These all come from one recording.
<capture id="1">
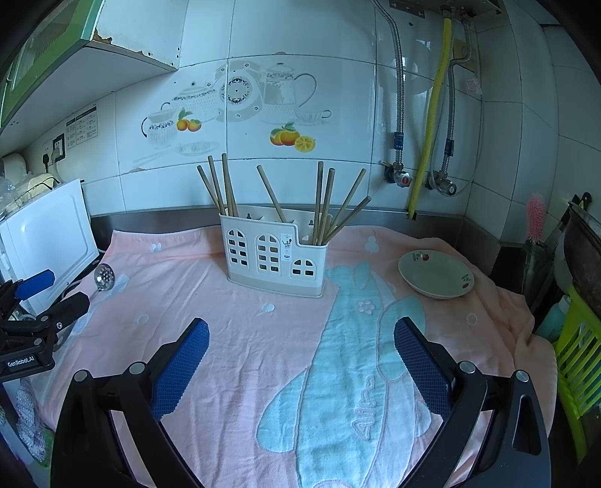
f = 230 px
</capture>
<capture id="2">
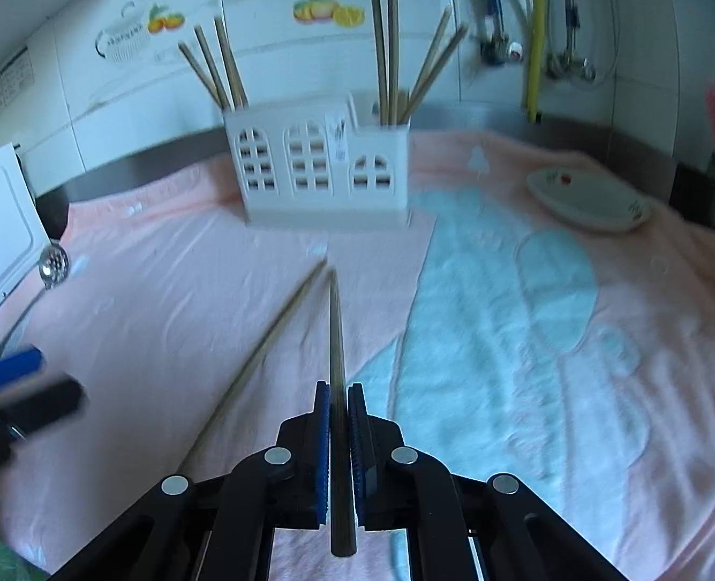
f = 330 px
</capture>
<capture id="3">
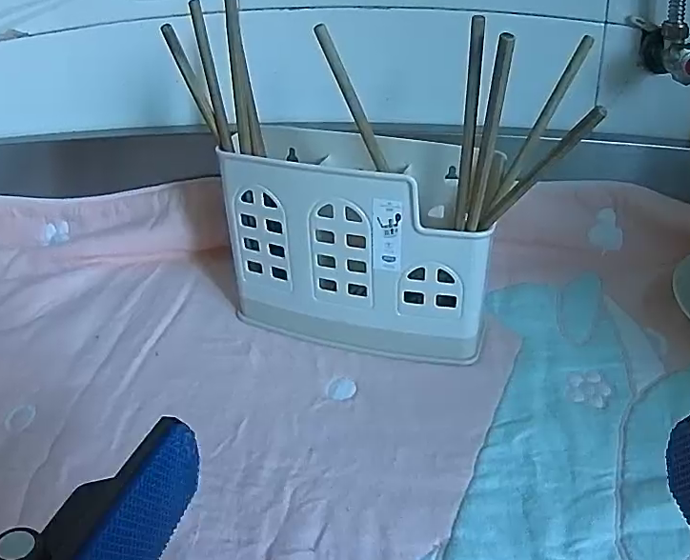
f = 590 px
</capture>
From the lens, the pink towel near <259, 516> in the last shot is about 30.9 cm away.
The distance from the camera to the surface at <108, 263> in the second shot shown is 34.1 cm.
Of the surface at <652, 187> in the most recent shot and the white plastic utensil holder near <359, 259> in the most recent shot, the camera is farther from the surface at <652, 187> in the most recent shot.
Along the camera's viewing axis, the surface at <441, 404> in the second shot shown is 17.4 cm out.
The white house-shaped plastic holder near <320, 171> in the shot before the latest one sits 31.3 cm from the camera.
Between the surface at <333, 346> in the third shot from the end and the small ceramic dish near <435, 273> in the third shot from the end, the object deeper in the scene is the small ceramic dish near <435, 273> in the third shot from the end.
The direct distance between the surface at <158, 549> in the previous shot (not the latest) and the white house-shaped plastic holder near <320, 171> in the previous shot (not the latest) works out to 32.2 cm.
